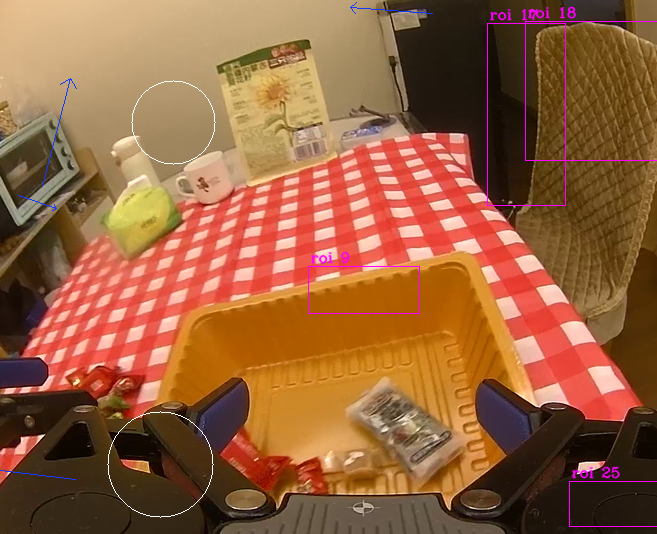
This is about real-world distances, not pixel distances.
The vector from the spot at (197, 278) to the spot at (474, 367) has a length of 411 mm.
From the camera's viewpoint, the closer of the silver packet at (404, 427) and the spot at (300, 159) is the silver packet at (404, 427).
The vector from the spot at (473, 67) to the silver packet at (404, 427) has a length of 1076 mm.
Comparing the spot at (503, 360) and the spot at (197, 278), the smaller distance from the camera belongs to the spot at (503, 360).
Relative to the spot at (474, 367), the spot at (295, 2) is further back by 863 mm.
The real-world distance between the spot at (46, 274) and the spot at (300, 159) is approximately 1187 mm.
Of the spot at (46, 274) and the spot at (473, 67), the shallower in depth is the spot at (473, 67).
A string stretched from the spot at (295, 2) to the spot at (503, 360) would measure 1351 mm.
